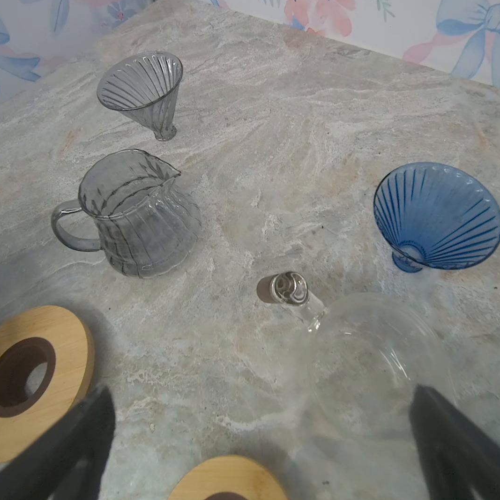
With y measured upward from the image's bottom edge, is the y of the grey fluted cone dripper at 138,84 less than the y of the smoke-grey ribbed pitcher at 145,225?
no
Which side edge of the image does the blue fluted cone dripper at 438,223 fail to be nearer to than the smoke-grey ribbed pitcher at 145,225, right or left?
left
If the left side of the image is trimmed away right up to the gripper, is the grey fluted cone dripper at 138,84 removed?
yes
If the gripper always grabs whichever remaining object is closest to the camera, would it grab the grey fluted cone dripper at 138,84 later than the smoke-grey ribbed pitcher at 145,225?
yes
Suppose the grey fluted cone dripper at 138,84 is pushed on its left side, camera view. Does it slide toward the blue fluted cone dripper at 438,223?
yes
